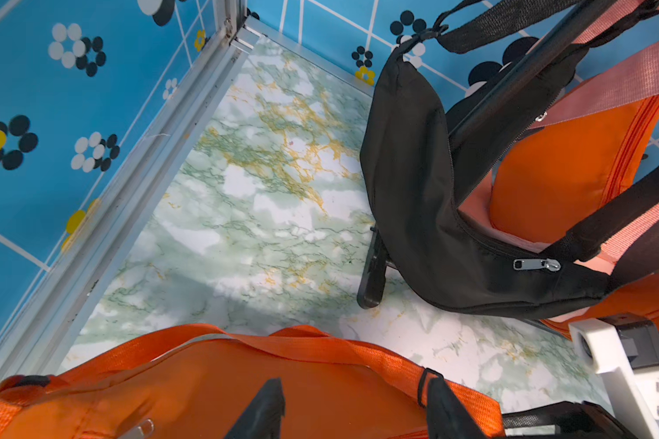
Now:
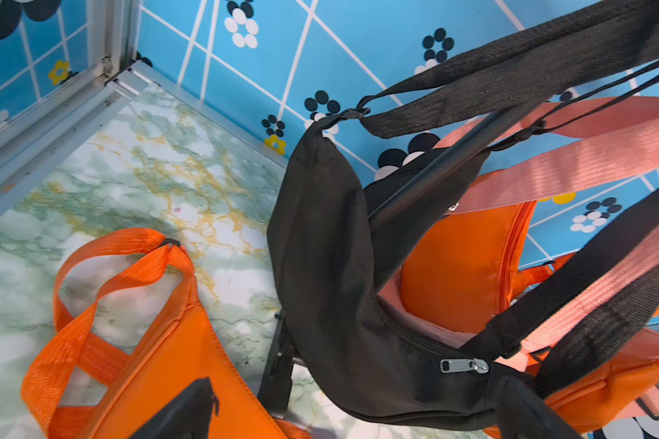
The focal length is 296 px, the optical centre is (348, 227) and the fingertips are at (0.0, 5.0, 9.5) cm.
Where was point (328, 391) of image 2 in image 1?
[415, 286]
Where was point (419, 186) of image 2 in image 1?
[497, 98]
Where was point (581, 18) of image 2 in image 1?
out of view
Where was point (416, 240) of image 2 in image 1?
[498, 155]
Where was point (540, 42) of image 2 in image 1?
out of view
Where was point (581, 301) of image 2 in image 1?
out of view
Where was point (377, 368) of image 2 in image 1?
[455, 265]
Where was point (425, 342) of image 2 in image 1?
[502, 247]
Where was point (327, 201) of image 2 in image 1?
[410, 124]
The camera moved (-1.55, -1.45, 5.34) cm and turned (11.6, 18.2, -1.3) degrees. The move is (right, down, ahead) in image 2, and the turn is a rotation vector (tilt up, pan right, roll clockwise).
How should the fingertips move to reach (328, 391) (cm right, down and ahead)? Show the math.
In image 1: (415, 286)
Lens distortion: small, but non-square pixels can throw off triangulation
Estimated depth ≈ 32.2 cm
Right of the camera ≈ -2.2 cm
Down from the camera ≈ 16.8 cm
Offset = (right, down, depth) - fingertips = (-2.2, 16.8, 32.2) - (0.0, 5.0, 9.5) = (-2.2, 11.8, 22.7) cm
Is that point where the fingertips would close? no
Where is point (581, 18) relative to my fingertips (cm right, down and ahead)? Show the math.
In image 1: out of view, so can't triangulate
Estimated depth ≈ 15.2 cm
Right of the camera ≈ 12.0 cm
Down from the camera ≈ -10.1 cm
Offset = (right, down, depth) - fingertips = (12.0, -10.1, 15.2) - (0.0, 5.0, 9.5) = (12.0, -15.1, 5.7) cm
Is that point where the fingertips would close? no
